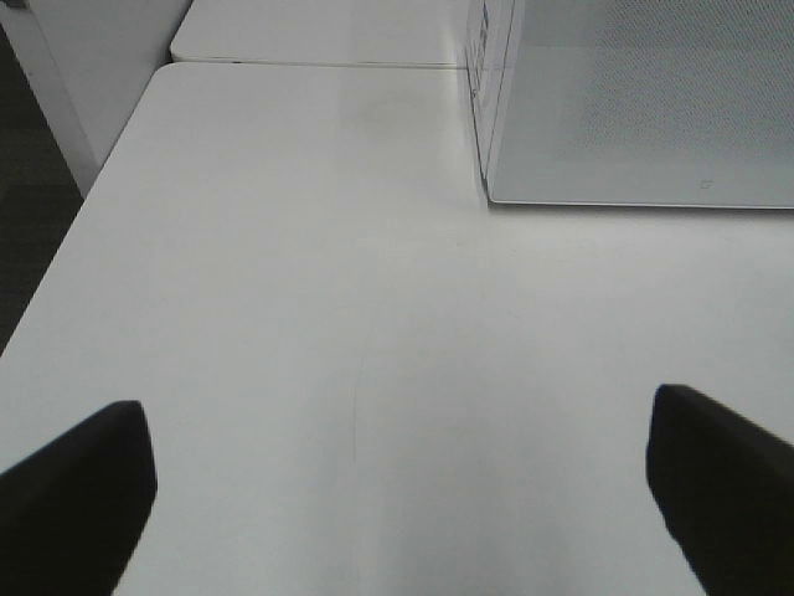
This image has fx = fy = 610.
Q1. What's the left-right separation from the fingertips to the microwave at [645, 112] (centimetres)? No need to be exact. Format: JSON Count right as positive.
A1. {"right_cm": 19}

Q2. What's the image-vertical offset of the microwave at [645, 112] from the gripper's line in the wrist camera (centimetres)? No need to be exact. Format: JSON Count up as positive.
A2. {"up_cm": 2}

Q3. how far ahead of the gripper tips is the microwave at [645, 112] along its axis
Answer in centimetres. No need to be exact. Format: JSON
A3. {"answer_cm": 37}

